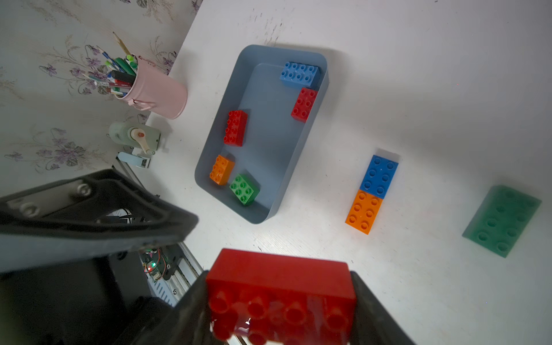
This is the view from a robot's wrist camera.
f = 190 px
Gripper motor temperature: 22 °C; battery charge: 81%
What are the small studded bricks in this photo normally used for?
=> They are normally snapped together to build toy models and structures.
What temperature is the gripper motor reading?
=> The gripper motor is reading 22 °C.
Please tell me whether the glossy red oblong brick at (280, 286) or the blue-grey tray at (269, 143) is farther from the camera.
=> It would be the blue-grey tray.
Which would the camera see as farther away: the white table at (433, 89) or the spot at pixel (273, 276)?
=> It's the white table at (433, 89).
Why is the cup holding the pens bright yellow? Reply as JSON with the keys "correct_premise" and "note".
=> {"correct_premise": false, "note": "The cup holding the pens is pink, not yellow."}
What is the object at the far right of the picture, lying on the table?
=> A green toy building brick
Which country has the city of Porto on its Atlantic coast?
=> Portugal
